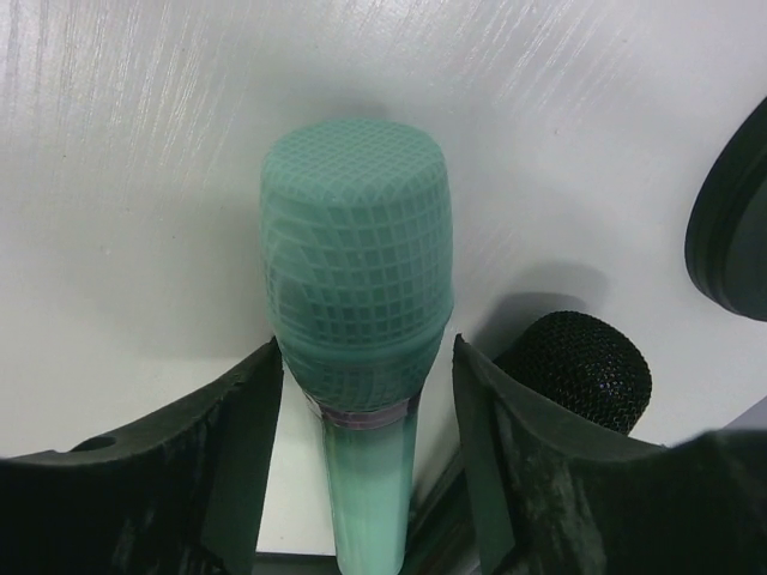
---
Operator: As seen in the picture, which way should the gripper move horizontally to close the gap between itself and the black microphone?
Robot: right
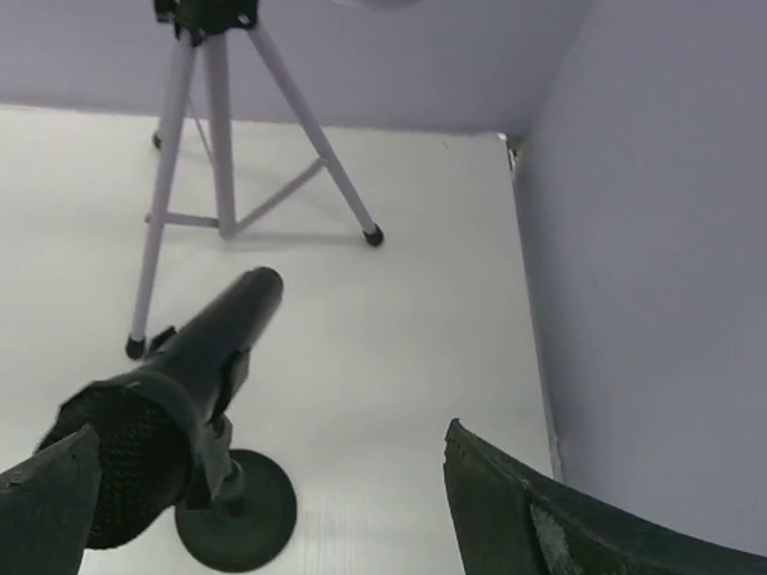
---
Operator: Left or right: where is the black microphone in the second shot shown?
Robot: left
